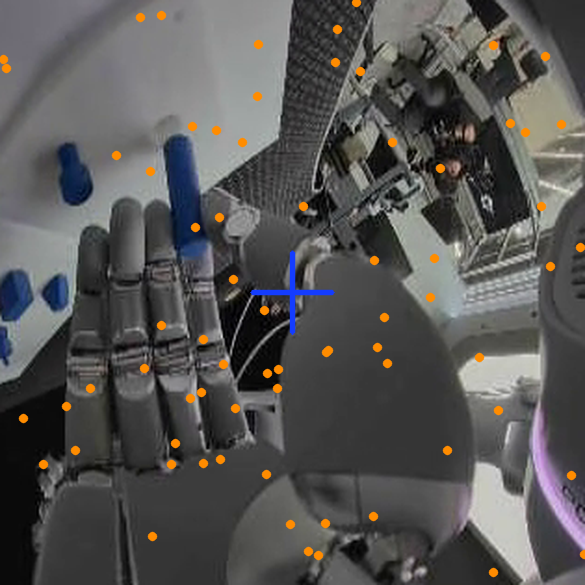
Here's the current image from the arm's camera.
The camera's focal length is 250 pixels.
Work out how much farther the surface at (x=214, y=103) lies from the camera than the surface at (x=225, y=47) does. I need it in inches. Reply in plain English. The surface at (x=214, y=103) is farther from the camera than the surface at (x=225, y=47) by 1.1 inches.
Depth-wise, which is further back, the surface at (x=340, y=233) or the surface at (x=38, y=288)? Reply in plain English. Of the surface at (x=340, y=233) and the surface at (x=38, y=288), the more remote from the camera is the surface at (x=340, y=233).
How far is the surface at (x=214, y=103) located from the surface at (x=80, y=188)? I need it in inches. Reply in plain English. Taking depth into account, the surface at (x=214, y=103) and the surface at (x=80, y=188) are 3.4 inches apart.
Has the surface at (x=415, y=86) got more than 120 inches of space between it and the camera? no
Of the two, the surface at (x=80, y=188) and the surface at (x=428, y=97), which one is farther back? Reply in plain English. Depth comparison of the surface at (x=80, y=188) and the surface at (x=428, y=97): the farther is the surface at (x=428, y=97).
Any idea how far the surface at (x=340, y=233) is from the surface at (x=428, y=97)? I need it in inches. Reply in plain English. The surface at (x=340, y=233) and the surface at (x=428, y=97) are 64.9 inches apart.
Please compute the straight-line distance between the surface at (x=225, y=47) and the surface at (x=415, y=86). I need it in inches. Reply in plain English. The actual distance between the surface at (x=225, y=47) and the surface at (x=415, y=86) is close to 98.3 inches.
